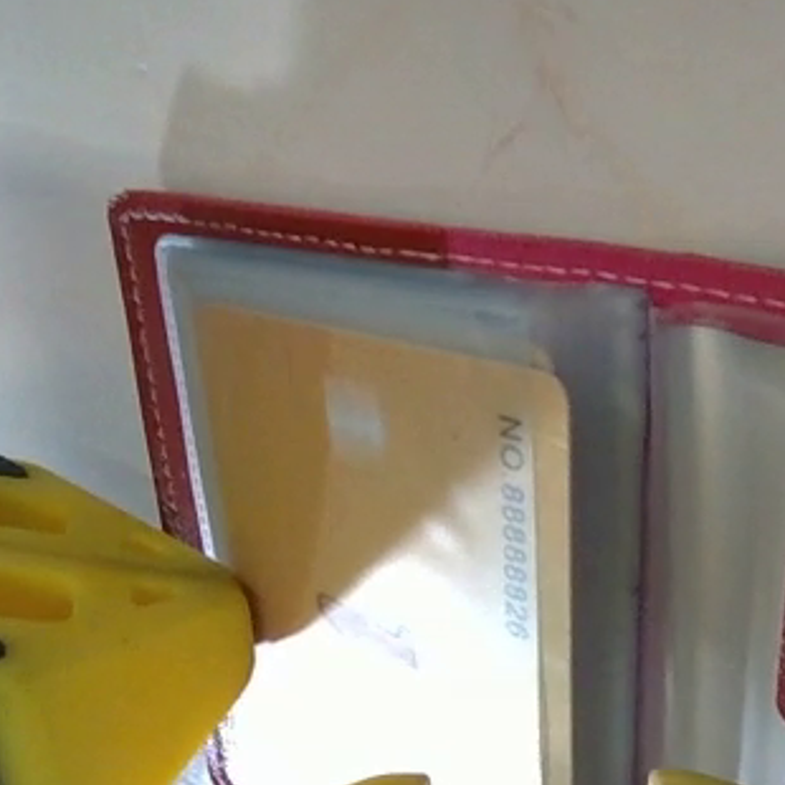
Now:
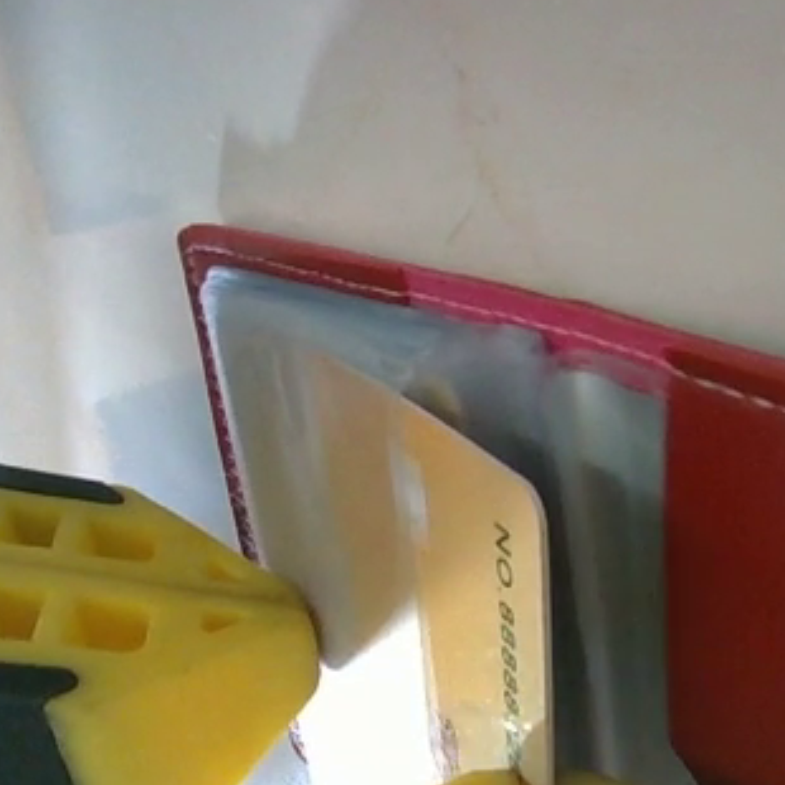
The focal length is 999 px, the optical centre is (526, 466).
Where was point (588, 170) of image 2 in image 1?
[697, 60]
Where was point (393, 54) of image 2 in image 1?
out of view
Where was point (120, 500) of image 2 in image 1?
[22, 472]
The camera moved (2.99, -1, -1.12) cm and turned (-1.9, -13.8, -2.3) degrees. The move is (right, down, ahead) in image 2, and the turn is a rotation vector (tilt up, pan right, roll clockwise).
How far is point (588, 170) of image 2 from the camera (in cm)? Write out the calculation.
Same point in image 1: (697, 60)
Lens distortion: small
With the camera's turn undone = (697, 60) rotated by (1.9, 13.8, 2.3) degrees = (984, 0)
Shift in x = 984 - 588 = 396 px
Pixels from centre = 984 - 526 = 458 px
Depth = (focal length · move right - pixels from centre · move ahead) / shift = (999 · 2.99 - 458 · (-1.12)) / 396 = (2987.01 - (-512.96)) / 396 = 3499.97 / 396 = 8.8 cm
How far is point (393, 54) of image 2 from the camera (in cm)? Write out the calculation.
Same point in image 1: out of view, so can't triangulate
Estimated depth ≈ 10.4 cm
